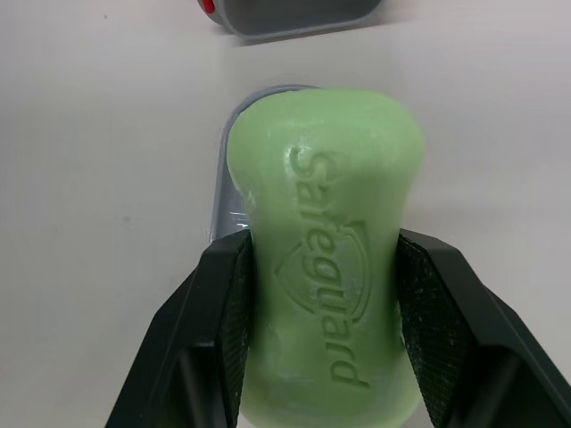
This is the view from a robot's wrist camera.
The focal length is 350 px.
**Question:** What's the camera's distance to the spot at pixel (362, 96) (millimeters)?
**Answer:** That's 85 mm.

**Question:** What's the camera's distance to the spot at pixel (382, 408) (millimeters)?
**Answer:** That's 80 mm.

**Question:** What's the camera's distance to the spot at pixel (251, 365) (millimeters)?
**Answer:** That's 82 mm.

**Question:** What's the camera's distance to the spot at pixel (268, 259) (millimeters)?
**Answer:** That's 81 mm.

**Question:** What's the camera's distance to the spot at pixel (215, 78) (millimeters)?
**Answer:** That's 149 mm.

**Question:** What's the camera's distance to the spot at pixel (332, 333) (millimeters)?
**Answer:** That's 79 mm.

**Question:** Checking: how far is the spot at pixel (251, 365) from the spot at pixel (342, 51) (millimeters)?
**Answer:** Just about 127 mm.

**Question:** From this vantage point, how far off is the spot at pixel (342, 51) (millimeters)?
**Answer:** Looks like 146 mm.

